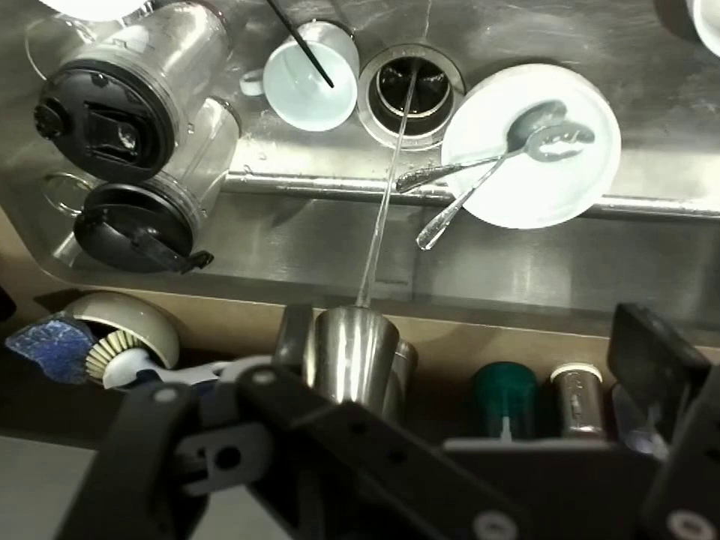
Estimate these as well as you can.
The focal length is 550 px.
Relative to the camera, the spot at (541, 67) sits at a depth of 17.0 in.
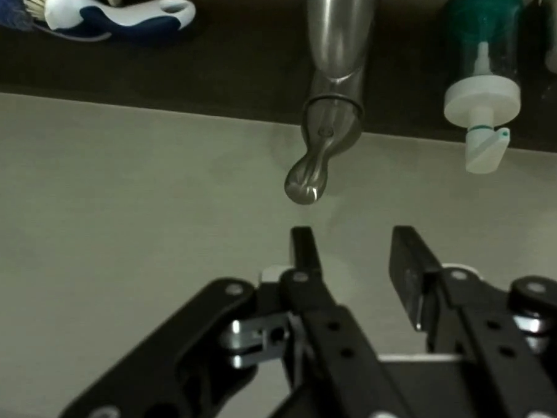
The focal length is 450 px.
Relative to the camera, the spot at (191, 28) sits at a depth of 19.1 in.
